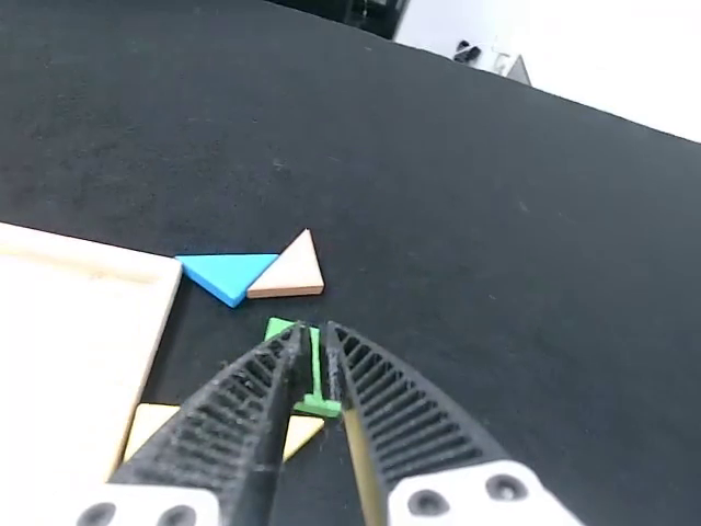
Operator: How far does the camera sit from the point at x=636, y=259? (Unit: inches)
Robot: 12.0 inches.
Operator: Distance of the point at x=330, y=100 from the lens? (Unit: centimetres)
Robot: 31.7 centimetres.
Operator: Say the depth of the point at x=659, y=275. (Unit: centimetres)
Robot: 30.3 centimetres.
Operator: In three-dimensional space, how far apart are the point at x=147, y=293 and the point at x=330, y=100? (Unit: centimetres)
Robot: 17.4 centimetres.
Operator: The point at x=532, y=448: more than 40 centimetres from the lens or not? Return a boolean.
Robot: False
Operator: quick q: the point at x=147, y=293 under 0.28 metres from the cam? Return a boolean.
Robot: True
